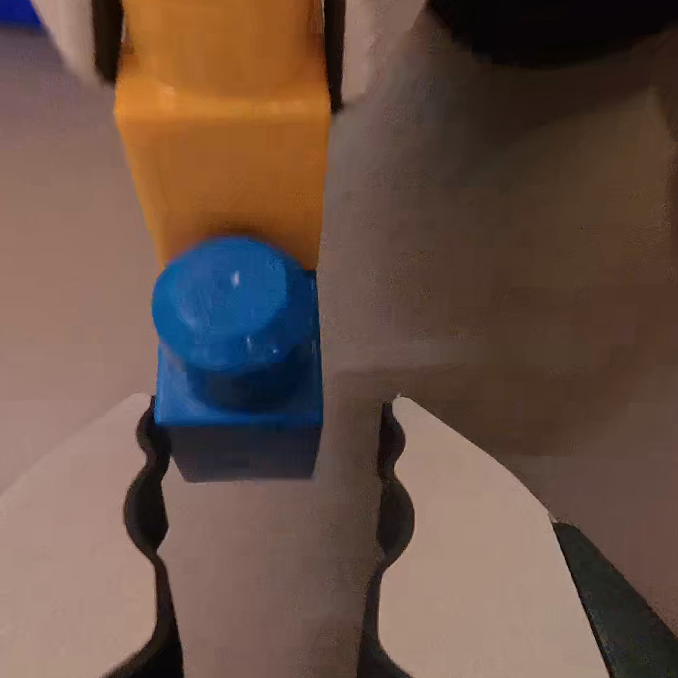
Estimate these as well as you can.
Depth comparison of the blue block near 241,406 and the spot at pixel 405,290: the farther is the spot at pixel 405,290.
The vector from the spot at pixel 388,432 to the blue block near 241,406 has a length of 29 millimeters.
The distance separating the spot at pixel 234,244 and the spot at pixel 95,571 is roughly 57 millimeters.
